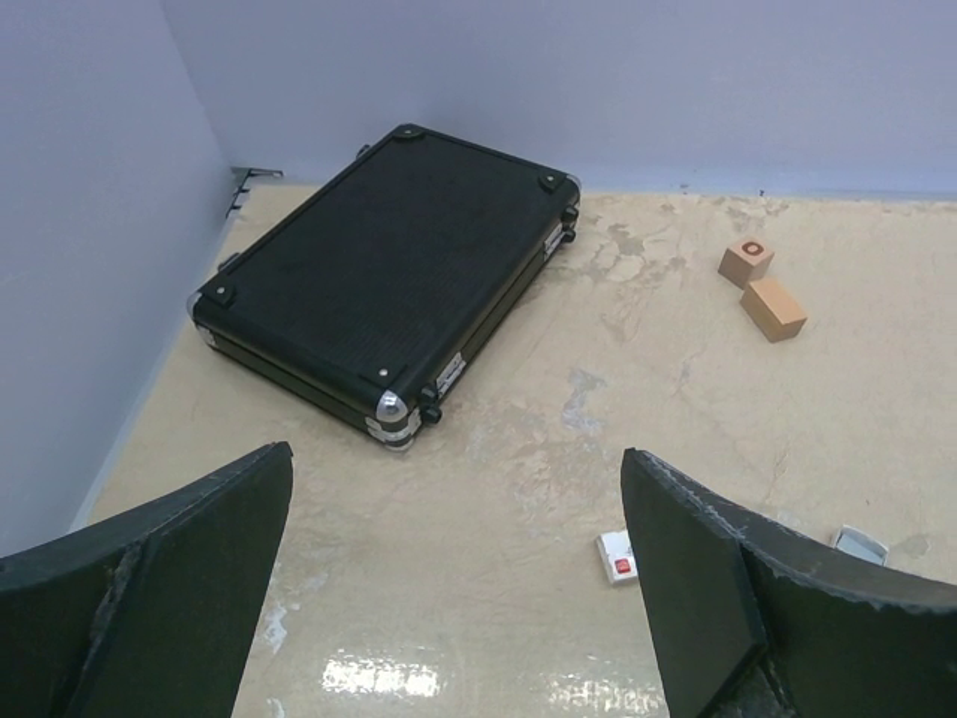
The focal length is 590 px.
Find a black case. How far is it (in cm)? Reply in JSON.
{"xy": [364, 302], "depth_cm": 43.7}
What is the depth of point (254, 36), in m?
0.548
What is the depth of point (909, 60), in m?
0.517
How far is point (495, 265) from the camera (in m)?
0.459
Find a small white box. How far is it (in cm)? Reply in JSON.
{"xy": [616, 554], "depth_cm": 36.5}
